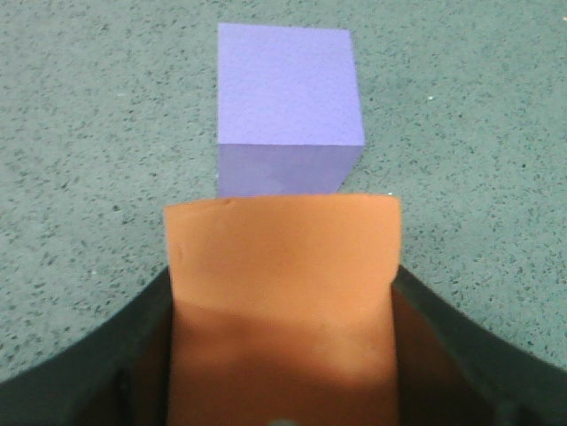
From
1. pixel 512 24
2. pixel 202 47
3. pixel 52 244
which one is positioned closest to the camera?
pixel 52 244

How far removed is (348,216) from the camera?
10.5 centimetres

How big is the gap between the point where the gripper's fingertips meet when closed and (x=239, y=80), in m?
0.102

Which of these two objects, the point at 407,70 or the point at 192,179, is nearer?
the point at 192,179

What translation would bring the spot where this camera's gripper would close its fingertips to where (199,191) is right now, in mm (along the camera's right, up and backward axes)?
(-42, 35, -105)

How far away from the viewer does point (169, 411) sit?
0.181ft

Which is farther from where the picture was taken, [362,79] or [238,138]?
[362,79]

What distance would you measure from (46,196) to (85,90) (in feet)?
0.204

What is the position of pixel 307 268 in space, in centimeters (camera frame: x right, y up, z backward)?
(0.5, -1.7, -10.0)

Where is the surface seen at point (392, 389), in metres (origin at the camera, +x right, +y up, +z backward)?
(0.018, -0.033, -0.075)

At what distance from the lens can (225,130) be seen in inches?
6.59

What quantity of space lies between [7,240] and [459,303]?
0.215m

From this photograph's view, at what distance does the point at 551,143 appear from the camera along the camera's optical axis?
262mm

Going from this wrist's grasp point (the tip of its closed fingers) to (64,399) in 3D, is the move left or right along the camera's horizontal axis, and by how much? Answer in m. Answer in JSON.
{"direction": "left", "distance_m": 0.029}

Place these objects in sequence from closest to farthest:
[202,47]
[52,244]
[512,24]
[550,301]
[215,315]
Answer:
[215,315] → [52,244] → [550,301] → [202,47] → [512,24]

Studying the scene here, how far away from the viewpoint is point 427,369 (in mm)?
71

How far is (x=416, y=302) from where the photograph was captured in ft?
0.300

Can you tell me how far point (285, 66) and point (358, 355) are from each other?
0.413 ft

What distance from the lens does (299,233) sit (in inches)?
4.01

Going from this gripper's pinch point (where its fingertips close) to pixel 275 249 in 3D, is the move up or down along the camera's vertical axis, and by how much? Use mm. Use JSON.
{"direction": "up", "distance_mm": 20}

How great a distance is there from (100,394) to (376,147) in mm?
207

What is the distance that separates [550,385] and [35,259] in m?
0.202

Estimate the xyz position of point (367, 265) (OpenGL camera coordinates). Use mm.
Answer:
(19, -17, -102)

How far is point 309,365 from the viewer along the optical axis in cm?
9.4

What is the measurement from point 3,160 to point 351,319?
19.6 cm

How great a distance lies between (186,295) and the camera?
0.316 feet

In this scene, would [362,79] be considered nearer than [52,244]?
No
